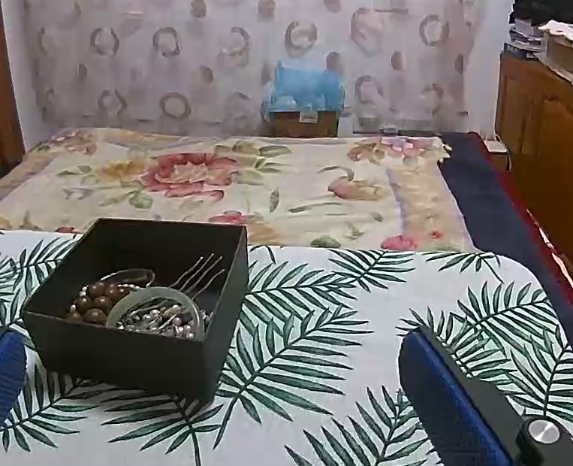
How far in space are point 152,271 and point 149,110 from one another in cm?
197.7

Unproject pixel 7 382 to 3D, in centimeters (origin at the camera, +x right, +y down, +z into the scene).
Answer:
(-6.6, 3.8, 9.4)

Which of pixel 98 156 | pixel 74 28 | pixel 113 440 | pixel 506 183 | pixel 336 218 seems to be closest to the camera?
pixel 113 440

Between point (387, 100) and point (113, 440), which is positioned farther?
point (387, 100)

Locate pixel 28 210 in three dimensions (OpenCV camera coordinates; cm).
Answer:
(-63.0, -5.1, 101.4)

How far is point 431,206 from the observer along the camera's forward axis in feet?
3.644

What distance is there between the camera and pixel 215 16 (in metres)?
1.945

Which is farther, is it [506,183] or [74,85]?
[74,85]

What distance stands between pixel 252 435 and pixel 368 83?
2027mm

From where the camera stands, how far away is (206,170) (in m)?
1.297

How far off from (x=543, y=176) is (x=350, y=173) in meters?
0.968

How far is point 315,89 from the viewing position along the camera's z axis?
80.22 inches

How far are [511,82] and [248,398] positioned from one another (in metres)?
2.120

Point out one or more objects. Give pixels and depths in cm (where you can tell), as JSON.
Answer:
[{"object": "pale bangle", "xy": [152, 303]}, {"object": "beads", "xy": [95, 299], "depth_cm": 31.9}]

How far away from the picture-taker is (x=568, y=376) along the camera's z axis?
0.917 ft

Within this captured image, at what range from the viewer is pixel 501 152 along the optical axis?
2042mm

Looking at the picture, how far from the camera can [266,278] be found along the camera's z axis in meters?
0.387

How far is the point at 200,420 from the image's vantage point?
10.39 inches
